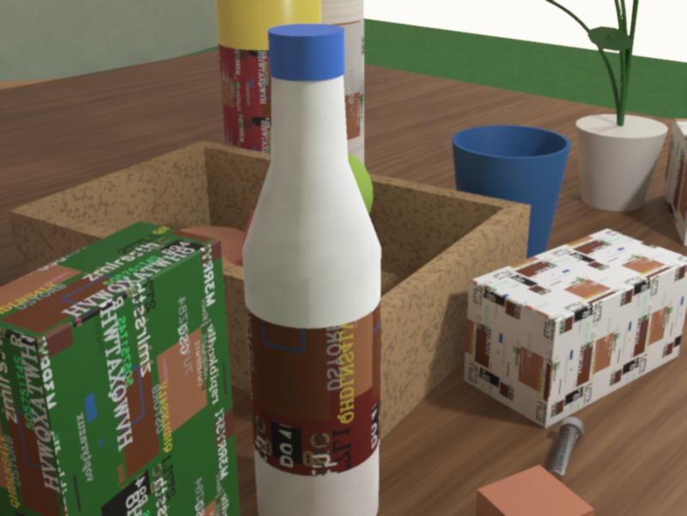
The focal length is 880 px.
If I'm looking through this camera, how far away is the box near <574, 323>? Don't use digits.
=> forty-eight centimetres
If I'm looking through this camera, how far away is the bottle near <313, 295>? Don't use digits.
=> thirty-six centimetres
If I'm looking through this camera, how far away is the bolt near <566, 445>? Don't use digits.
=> forty-six centimetres
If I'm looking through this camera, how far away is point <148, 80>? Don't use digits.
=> one hundred thirty-two centimetres
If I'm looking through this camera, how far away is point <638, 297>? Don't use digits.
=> fifty-one centimetres
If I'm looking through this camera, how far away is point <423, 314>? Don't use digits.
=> fifty centimetres
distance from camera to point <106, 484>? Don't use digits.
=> twenty-seven centimetres
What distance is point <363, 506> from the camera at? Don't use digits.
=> forty-one centimetres
